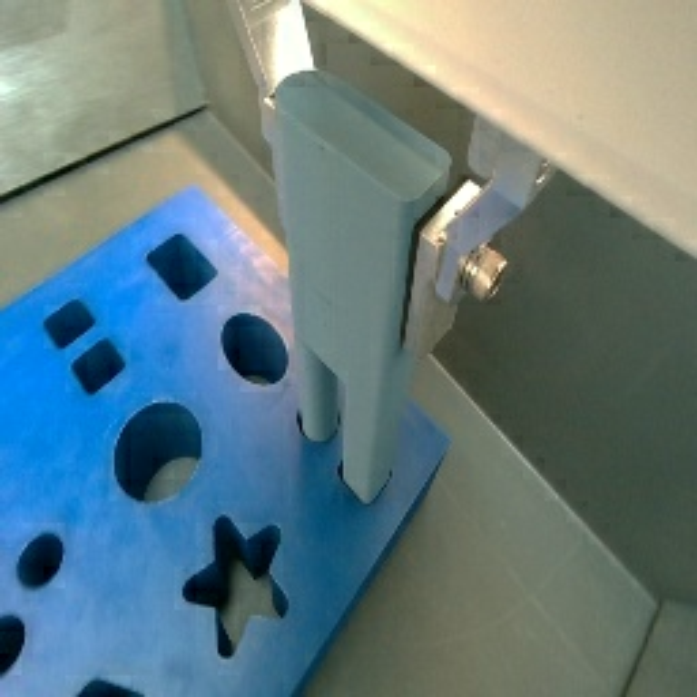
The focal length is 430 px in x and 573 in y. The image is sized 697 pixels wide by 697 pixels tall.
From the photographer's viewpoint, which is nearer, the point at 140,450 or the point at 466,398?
the point at 140,450

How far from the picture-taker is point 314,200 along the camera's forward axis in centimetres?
12.2

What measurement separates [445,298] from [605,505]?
21.5cm

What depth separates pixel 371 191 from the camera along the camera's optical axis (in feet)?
0.35

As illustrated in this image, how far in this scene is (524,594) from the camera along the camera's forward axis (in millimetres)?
246

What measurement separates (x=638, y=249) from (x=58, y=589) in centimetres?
30.0

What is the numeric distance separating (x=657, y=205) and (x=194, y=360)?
22.2cm

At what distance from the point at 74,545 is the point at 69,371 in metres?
0.08

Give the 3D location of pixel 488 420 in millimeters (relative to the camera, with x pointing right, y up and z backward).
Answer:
(105, -38, -299)

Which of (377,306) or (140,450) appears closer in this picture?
(377,306)

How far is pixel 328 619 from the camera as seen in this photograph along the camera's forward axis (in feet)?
0.61

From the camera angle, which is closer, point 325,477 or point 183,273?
point 325,477

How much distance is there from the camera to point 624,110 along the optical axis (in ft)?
0.21

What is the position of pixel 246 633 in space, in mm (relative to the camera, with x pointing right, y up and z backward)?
(-40, -91, -180)

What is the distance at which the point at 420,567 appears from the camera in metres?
0.25

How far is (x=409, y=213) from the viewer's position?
10.3 cm

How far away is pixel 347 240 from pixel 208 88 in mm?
383

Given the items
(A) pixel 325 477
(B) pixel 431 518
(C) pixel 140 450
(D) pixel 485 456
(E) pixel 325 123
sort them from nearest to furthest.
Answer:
(E) pixel 325 123 < (A) pixel 325 477 < (C) pixel 140 450 < (B) pixel 431 518 < (D) pixel 485 456

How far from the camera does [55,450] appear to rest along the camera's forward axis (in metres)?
0.21

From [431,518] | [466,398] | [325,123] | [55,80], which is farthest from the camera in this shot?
[55,80]

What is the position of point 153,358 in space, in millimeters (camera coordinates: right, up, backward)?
(-106, -4, -240)

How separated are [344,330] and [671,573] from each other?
23.4cm

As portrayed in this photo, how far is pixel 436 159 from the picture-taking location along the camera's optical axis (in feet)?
0.34
